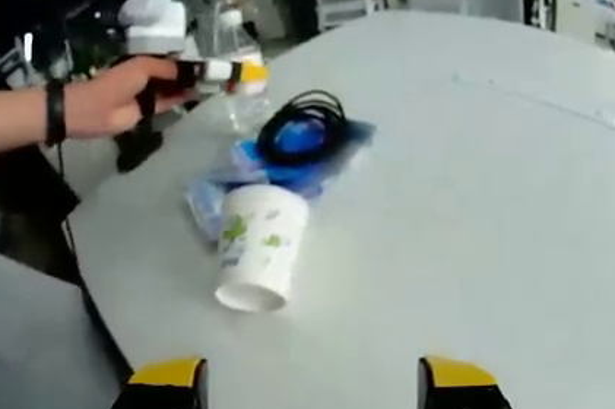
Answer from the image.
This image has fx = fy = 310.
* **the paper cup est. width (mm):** 57
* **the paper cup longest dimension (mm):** 98
